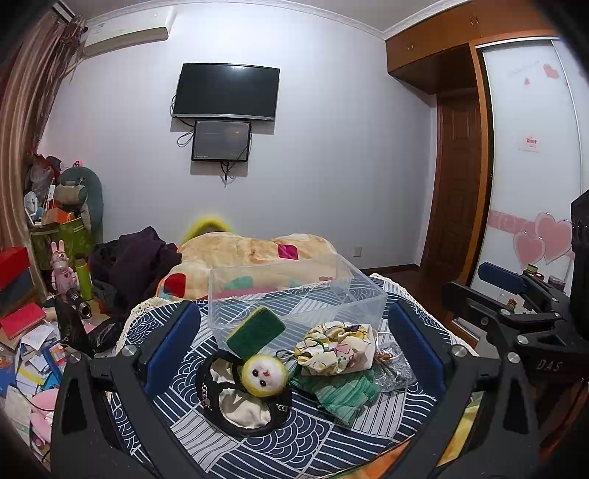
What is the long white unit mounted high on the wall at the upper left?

An air conditioner

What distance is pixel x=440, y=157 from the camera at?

192 cm

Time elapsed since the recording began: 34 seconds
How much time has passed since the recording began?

34 seconds

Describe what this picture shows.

Robot arms reach toward a bed holding a clear plastic bin, some cloths and a plush toy, in a cluttered bedroom with a screen mounted on the wall.

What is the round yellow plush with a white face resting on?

It is resting on a black and cream fabric item on the bed.

